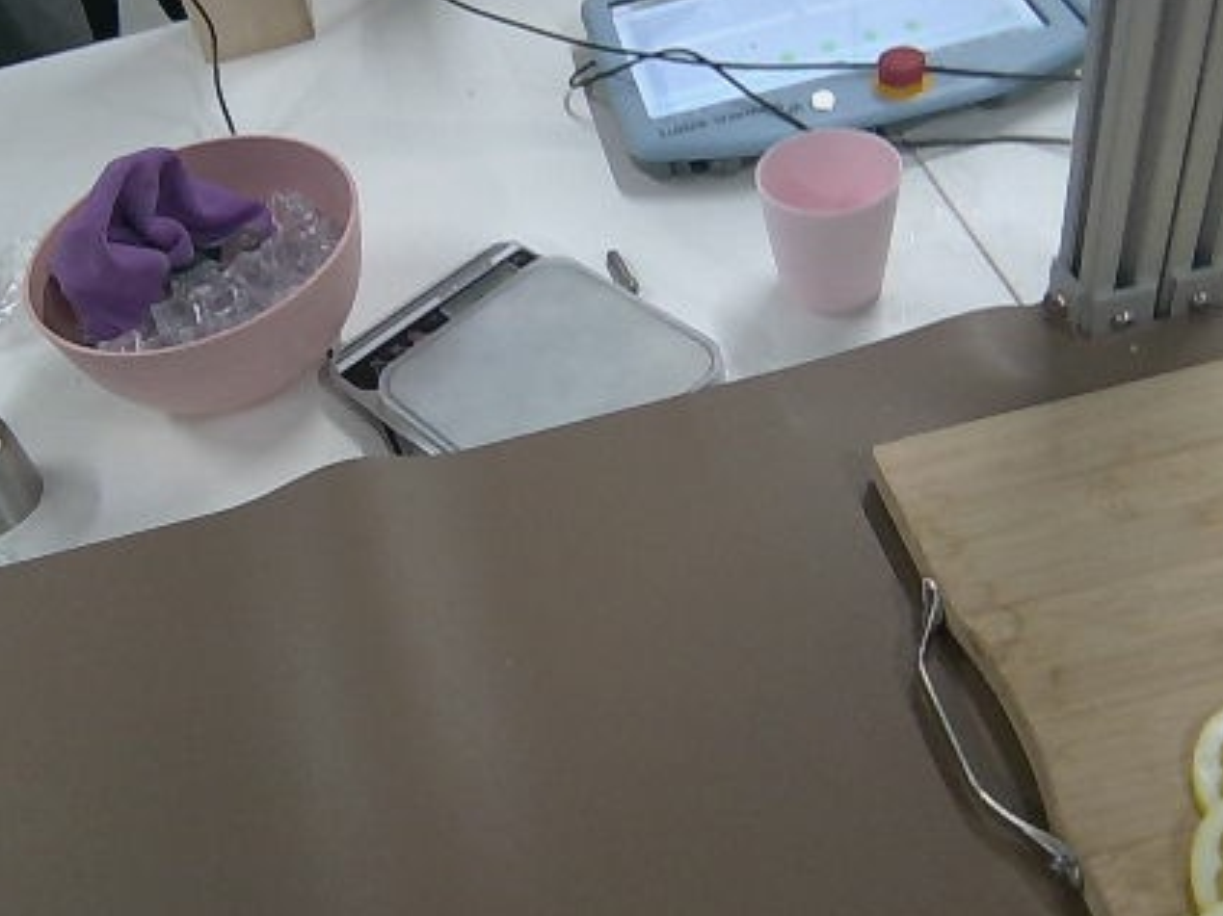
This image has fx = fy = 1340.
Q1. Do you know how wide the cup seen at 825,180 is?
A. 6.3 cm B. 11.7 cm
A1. A.

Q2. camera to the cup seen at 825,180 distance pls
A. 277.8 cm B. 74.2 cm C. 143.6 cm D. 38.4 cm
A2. B.

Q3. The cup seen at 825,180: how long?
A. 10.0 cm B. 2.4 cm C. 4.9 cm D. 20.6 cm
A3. A.

